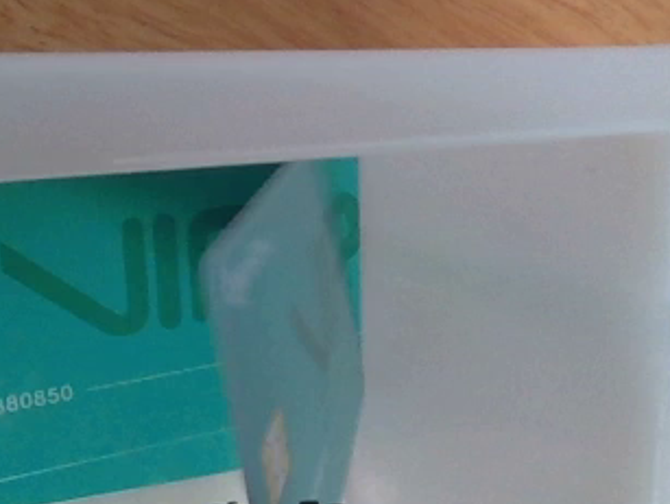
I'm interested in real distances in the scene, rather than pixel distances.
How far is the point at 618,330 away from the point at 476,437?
39mm

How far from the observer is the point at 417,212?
0.491ft

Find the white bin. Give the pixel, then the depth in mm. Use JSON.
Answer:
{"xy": [238, 94], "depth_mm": 78}

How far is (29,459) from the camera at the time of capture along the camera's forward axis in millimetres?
141

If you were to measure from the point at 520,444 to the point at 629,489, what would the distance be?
0.82 inches

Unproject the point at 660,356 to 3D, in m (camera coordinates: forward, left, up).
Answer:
(0.113, -0.042, -0.013)

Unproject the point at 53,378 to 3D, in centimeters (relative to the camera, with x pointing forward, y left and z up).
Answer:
(14.0, 4.7, -2.1)

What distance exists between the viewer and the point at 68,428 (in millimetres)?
143

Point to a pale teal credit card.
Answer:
(291, 345)

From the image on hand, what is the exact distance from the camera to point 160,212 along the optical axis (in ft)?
0.473

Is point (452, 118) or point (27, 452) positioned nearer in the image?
point (452, 118)

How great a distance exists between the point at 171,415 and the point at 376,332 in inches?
1.66

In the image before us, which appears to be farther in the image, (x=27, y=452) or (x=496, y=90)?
(x=27, y=452)

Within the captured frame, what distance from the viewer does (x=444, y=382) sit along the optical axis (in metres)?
0.151

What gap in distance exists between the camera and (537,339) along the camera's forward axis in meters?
0.129

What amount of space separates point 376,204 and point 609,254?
0.055m

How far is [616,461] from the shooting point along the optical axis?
119 mm

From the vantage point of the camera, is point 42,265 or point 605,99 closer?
point 605,99

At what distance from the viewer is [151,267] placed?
0.476 feet
